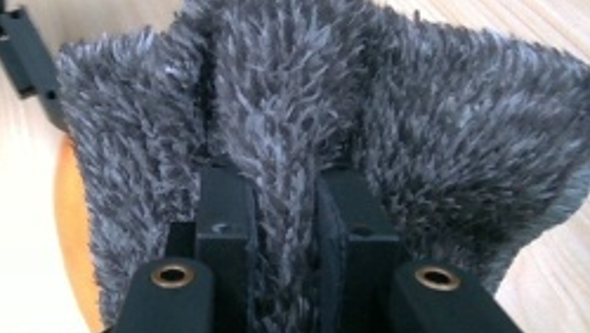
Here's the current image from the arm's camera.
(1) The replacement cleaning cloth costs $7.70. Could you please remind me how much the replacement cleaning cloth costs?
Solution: The replacement cleaning cloth costs $7.70.
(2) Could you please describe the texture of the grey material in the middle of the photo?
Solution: Fuzzy, with shaggy tufts
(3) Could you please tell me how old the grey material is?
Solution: Can't tell from the photo
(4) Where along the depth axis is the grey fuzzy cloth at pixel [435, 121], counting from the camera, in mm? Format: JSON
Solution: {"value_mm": 93}
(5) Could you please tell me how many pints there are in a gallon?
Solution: There are eight pints in a gallon.
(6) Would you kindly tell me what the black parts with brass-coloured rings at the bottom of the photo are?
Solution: They are the jaws of a gripper.
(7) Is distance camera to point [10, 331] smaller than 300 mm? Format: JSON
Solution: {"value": true}
